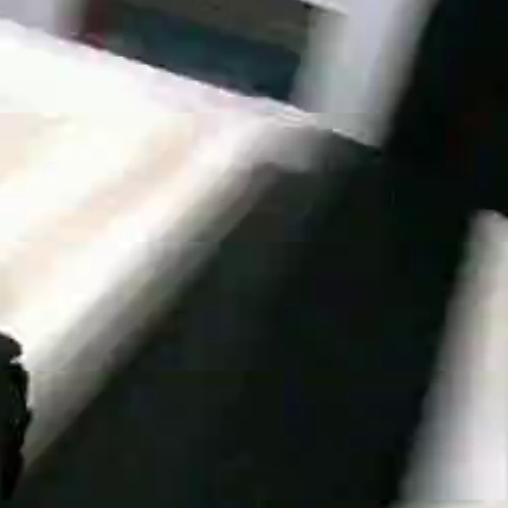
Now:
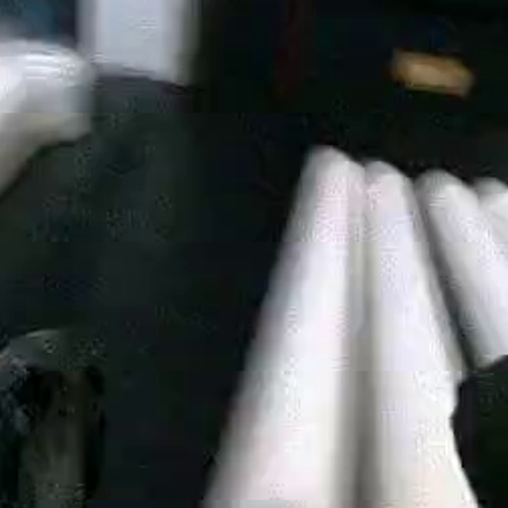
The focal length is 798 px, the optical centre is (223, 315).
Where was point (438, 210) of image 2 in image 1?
out of view
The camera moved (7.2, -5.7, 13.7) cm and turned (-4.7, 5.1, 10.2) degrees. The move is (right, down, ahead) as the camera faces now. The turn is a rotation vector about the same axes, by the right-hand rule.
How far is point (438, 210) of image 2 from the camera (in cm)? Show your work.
Match in image 1: out of view, so can't triangulate
Depth ≈ 40.3 cm
